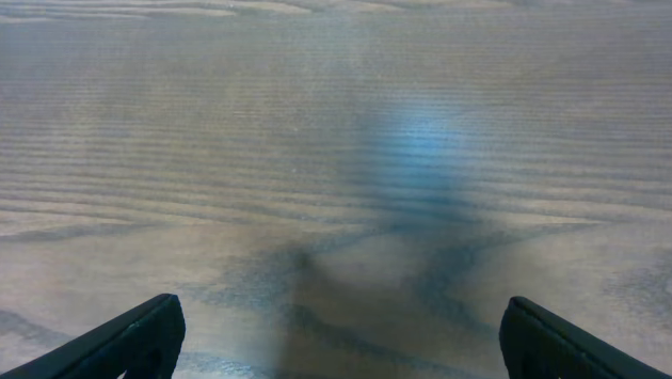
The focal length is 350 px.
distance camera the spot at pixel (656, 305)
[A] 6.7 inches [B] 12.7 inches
[A]

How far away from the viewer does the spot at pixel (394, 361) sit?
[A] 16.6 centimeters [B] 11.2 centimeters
[A]

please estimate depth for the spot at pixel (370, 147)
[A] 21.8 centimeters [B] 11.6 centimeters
[A]

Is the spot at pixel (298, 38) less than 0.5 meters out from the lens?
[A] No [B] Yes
[B]

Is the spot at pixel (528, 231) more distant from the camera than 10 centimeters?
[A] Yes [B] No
[A]

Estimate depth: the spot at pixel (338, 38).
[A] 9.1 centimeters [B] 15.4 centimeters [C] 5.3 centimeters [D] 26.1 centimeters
[D]

